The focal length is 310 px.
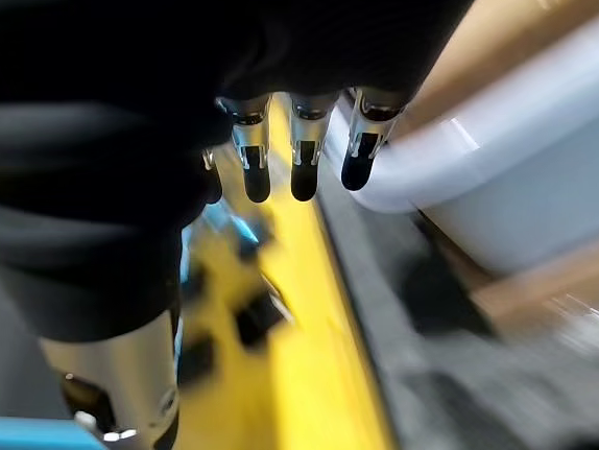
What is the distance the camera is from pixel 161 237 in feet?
0.196

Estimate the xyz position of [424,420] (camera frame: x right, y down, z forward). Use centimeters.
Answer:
(18.2, 28.7, 45.7)

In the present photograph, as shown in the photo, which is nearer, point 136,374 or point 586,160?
point 136,374

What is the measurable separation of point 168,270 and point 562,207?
340 millimetres

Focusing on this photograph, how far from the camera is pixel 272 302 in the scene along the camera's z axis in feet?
1.628

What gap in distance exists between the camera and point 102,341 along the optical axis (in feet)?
0.207

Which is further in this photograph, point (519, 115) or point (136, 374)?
point (519, 115)

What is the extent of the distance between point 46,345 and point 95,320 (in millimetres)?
14

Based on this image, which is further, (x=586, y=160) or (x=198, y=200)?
(x=586, y=160)

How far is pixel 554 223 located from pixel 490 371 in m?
0.252

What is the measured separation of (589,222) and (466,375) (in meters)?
0.267

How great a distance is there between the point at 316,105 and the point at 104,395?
108mm

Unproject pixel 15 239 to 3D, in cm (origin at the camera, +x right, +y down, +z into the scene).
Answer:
(-4.6, 0.2, 4.8)

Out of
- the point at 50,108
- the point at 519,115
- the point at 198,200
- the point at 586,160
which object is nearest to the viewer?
the point at 50,108

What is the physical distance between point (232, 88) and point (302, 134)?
62mm

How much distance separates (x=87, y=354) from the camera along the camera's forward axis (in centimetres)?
6.4

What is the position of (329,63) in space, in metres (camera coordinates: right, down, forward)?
(0.006, -0.033, 0.068)

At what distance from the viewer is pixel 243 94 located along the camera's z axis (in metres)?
0.082

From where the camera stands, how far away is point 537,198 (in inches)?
10.95

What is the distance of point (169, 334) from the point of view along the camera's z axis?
0.251 feet

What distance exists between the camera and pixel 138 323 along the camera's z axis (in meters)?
0.065

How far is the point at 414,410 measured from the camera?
471 mm

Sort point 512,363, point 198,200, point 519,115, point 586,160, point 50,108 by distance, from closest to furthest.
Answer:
point 50,108 < point 198,200 < point 519,115 < point 586,160 < point 512,363
